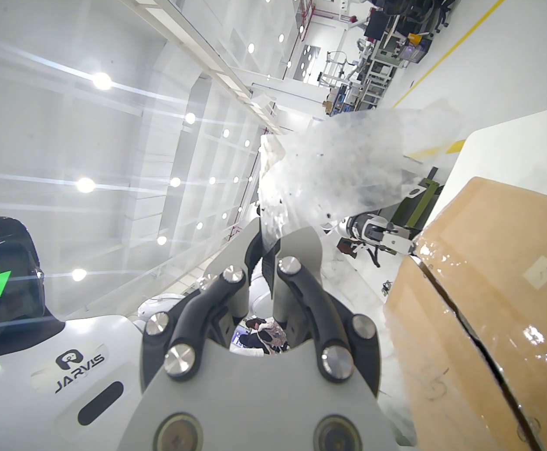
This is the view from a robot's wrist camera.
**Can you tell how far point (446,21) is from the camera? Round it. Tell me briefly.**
262 cm, roughly.

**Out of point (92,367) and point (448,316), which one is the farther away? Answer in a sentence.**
Point (92,367) is the more distant one.

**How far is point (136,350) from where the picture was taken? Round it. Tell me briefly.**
35 cm.

